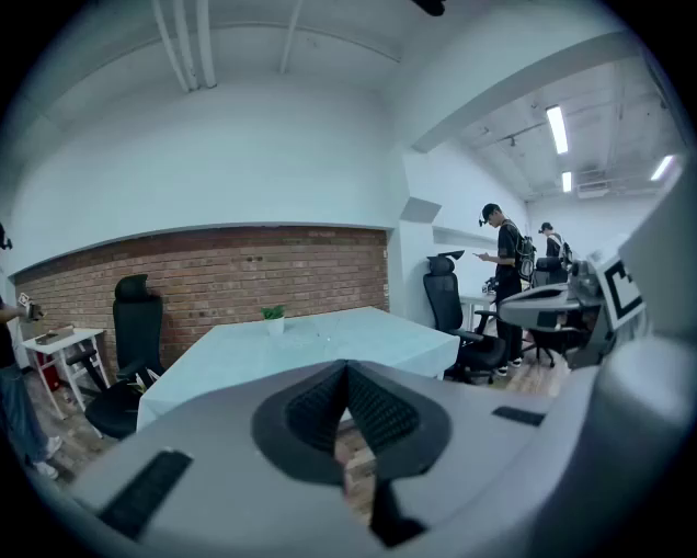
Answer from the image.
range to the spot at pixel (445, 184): 167.0 cm.
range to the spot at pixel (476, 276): 211.7 cm.
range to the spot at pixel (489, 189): 223.7 cm.
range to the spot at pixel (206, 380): 38.4 cm.
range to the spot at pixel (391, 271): 144.6 cm.
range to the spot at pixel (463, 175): 186.2 cm.
